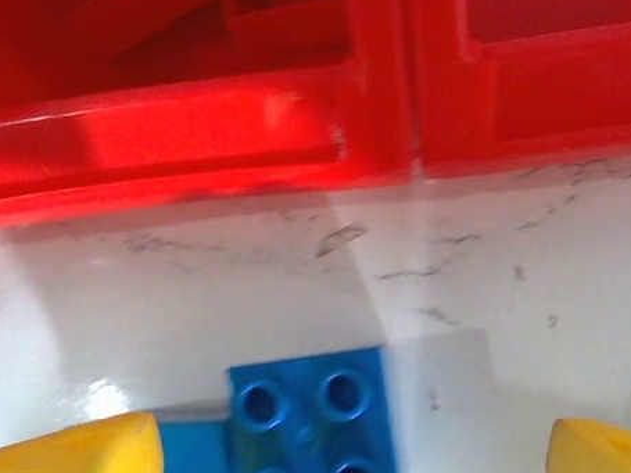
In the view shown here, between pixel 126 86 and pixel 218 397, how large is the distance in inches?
3.67

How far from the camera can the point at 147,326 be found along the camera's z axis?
156 mm

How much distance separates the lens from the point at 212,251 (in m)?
0.157

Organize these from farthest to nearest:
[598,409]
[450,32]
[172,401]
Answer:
[172,401] > [598,409] > [450,32]

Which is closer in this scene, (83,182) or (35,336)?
(83,182)

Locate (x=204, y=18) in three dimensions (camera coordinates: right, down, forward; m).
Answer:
(-0.031, -0.062, 0.157)

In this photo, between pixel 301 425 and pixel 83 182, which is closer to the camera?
pixel 301 425

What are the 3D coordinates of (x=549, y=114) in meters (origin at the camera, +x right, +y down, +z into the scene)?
(0.048, -0.025, 0.108)

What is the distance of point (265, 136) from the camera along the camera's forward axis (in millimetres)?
120

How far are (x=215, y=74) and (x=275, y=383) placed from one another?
0.094 meters

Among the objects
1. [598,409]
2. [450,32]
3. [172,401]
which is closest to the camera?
[450,32]

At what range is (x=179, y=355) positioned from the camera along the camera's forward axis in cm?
15.3

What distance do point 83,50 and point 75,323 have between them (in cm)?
7.9

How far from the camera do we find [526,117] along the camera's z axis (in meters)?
0.109

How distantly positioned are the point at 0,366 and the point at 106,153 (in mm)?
80

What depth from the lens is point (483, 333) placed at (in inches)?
5.45

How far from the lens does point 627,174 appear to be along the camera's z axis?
0.457ft

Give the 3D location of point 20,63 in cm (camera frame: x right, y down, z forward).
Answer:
(-8.4, -4.9, 16.0)

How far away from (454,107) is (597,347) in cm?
7.3

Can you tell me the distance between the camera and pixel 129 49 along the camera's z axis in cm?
16.2

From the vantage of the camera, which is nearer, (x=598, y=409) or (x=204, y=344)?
(x=598, y=409)

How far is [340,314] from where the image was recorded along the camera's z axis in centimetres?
14.7
